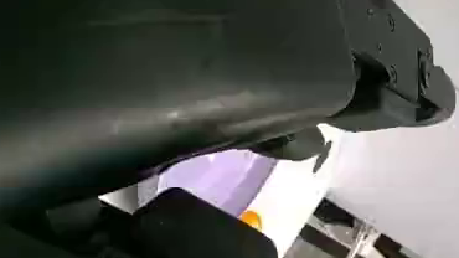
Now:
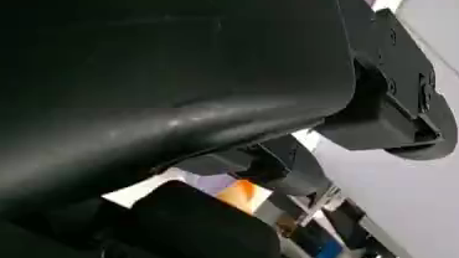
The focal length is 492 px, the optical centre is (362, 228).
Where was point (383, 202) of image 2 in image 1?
[408, 225]
